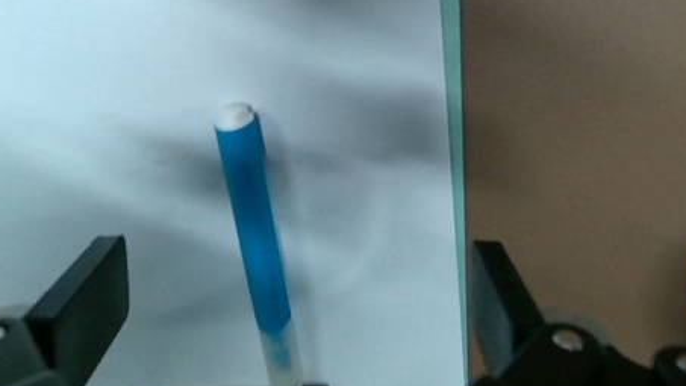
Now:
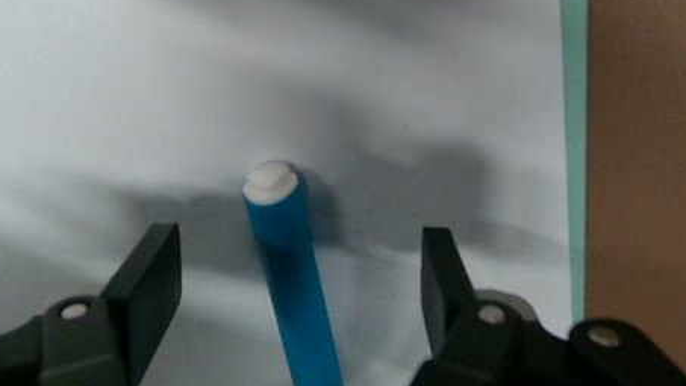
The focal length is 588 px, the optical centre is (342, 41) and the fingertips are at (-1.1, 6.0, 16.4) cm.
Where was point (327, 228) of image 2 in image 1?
[275, 154]
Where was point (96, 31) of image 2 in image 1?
[115, 6]
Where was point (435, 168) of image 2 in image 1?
[354, 110]
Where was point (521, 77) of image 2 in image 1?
[413, 35]
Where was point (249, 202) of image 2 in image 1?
[217, 129]
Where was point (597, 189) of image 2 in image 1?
[471, 114]
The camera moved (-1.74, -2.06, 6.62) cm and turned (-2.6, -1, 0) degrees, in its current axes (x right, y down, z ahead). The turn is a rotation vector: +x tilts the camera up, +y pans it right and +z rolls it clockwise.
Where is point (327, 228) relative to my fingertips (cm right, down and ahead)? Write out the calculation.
Same point in image 1: (275, 154)
Lens distortion: small
Corrected for the turn = (275, 154) rotated by (2.6, 1, 0) degrees = (286, 126)
Shift in y = 126 - 228 = -102 px
Pixels from centre = 126 - 41 = 85 px
Depth = (focal length * move down - pixels from centre * move ahead) / shift = (588 * (-2.06) - 85 * 6.62) / (-102) = (-1211.28 - 562.7) / (-102) = -1773.98 / (-102) = 17.4 cm
Right of the camera = (x - centre x) * depth / focal length = (327 - 342) * 17.4 / 588 = -0.4 cm
Down from the camera = (y - centre y) * depth / focal length = (228 - 41) * 17.4 / 588 = 5.5 cm
From the fingertips = (right, down, depth) - fingertips = (-0.4, 5.5, 17.4) - (-1.1, 6.0, 16.4) = (0.7, -0.5, 1.0) cm
Between the fingers? maybe
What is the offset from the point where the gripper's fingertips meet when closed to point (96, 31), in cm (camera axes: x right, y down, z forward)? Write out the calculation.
Same point in image 1: (115, 6)
Lens distortion: small
Corrected for the turn = (115, 6) rotated by (2.6, 1, 0) degrees = (126, -21)
Shift in y = -21 - 31 = -52 px
Pixels from centre = -21 - 41 = -62 px
Depth = (focal length * move down - pixels from centre * move ahead) / shift = (588 * (-2.06) - (-62) * 6.62) / (-52) = (-1211.28 - (-410.44)) / (-52) = -800.84 / (-52) = 15.4 cm
Right of the camera = (x - centre x) * depth / focal length = (96 - 342) * 15.4 / 588 = -6.4 cm
Down from the camera = (y - centre y) * depth / focal length = (31 - 41) * 15.4 / 588 = -0.3 cm
From the fingertips = (right, down, depth) - fingertips = (-6.4, -0.3, 15.4) - (-1.1, 6.0, 16.4) = (-5.3, -6.3, -1.0) cm
Between the fingers? no
